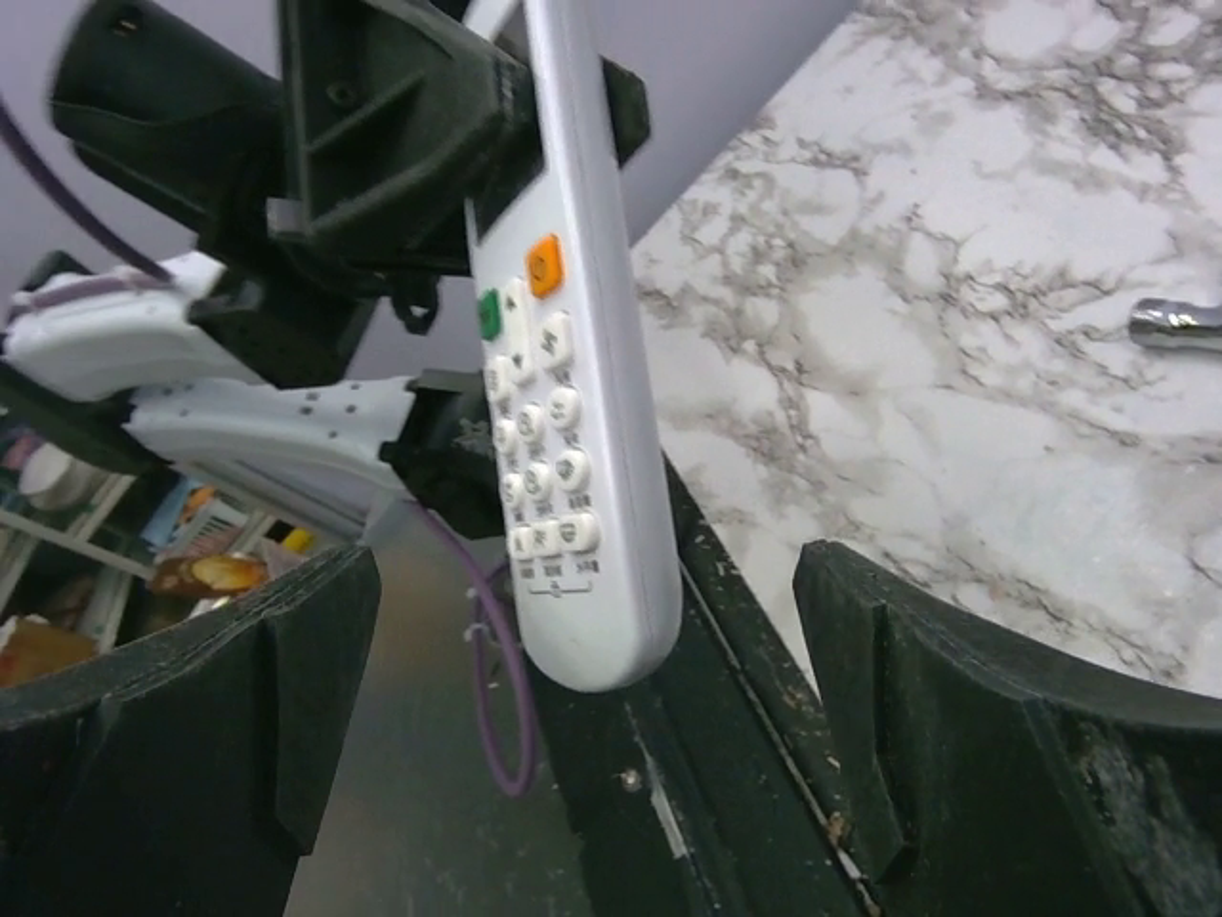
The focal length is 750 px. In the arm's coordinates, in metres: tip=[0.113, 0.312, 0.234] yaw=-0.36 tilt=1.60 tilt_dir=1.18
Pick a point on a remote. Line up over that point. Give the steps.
Remote: at (569, 402)
Spot straight below the gripper: (585, 561)
Offset right in the image ≈ 0.022 m, ignoring height (the point only appears left of the landing spot because of the viewpoint)
Offset up in the image ≈ 0.008 m
Image right, in the arm's axes = (cos(yaw), sin(yaw)) = (cos(-0.36), sin(-0.36)) = (0.936, -0.352)
Image up, in the arm's axes = (-sin(yaw), cos(yaw)) = (0.352, 0.936)
Move = offset right * image right + offset up * image up = 0.022 * (0.936, -0.352) + 0.008 * (0.352, 0.936) = (0.023, 0.000) m
Target = tip + move = (0.113, 0.312) + (0.023, 0.000) = (0.136, 0.312) m
Length of the move = sqrt(0.023^2 + 0.000^2) = 0.023 m
Lined up already (within 0.02 m)? 0.023 >= 0.02, so no
